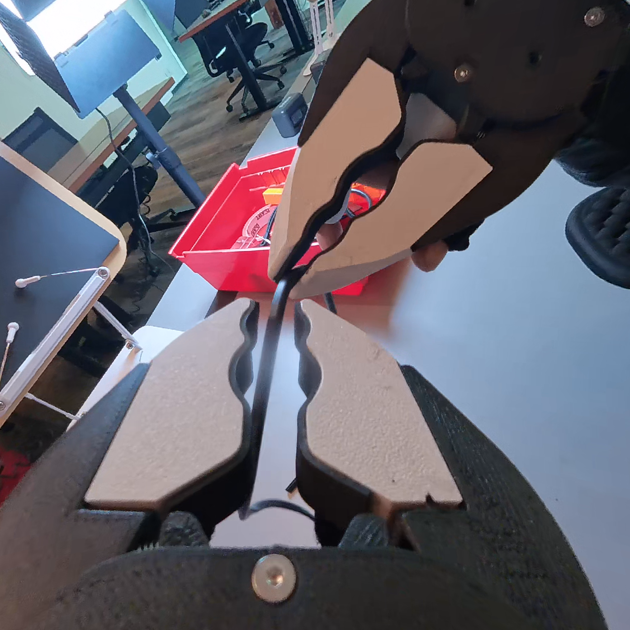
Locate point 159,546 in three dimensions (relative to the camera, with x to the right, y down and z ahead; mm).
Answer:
(-25, 37, 54)

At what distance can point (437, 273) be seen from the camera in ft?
1.433

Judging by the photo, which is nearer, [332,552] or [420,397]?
[332,552]

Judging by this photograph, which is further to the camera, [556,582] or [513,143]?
[513,143]

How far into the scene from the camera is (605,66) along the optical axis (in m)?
0.139

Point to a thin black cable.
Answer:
(265, 365)

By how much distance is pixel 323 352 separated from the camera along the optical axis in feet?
0.326

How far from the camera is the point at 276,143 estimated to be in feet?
2.847

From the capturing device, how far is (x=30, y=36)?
13.94 inches

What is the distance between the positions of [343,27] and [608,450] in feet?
4.328

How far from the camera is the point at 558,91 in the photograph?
14.1 centimetres

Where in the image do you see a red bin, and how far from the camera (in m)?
(218, 257), 0.484 m

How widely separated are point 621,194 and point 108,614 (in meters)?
0.477

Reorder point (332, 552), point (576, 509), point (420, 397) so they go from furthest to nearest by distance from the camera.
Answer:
point (576, 509) > point (420, 397) > point (332, 552)

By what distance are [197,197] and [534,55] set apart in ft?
2.451

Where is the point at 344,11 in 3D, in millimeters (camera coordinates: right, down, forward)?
(80, -986, 1253)

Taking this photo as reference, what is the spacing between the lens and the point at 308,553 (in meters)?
0.051

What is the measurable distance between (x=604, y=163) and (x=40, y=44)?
50.4 centimetres

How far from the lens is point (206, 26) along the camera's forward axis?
271.8cm
